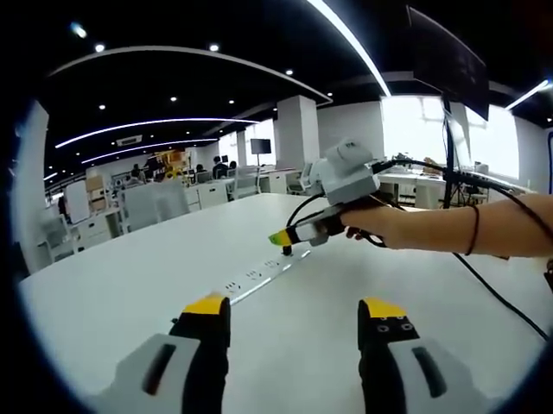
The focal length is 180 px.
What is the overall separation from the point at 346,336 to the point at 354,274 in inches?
4.76

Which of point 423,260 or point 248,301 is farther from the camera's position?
point 423,260

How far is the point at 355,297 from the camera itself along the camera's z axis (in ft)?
0.694

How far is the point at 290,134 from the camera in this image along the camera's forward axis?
13.010 feet

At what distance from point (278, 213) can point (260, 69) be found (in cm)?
300.2

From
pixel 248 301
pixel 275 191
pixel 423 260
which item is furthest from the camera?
pixel 275 191

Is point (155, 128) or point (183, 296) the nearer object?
point (183, 296)

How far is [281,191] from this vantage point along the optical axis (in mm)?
2999

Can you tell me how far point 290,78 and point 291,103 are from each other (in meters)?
0.875

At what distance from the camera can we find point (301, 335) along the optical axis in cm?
16.3

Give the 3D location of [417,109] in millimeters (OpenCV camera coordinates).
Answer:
(2796, -2269, 2816)

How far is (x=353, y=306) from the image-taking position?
0.196 metres

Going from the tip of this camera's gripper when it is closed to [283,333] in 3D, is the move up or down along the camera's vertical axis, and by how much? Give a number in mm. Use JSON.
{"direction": "down", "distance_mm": 81}

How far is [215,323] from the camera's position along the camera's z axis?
79 millimetres

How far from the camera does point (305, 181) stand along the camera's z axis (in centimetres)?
346.0

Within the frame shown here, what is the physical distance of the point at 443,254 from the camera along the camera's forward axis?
0.260m

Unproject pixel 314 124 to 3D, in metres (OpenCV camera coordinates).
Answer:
(0.562, -2.138, 4.044)

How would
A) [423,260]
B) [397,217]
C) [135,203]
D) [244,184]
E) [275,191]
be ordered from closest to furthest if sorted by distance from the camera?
[397,217], [423,260], [135,203], [244,184], [275,191]

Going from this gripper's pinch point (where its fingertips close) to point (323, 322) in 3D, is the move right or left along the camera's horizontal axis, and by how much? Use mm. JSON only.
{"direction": "right", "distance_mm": 40}

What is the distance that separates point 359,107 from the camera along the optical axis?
3.912 metres

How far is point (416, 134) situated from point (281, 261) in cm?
429.1

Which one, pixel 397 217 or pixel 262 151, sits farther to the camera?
pixel 262 151

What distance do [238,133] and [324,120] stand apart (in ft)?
9.088

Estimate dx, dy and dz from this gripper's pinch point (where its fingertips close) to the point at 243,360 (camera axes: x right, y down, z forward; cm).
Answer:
(-4.4, 9.5, 0.6)

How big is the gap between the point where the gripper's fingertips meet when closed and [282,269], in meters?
0.177

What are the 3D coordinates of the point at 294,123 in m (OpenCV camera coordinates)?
(0.075, -2.031, 3.821)

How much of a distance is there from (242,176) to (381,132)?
137.04 inches
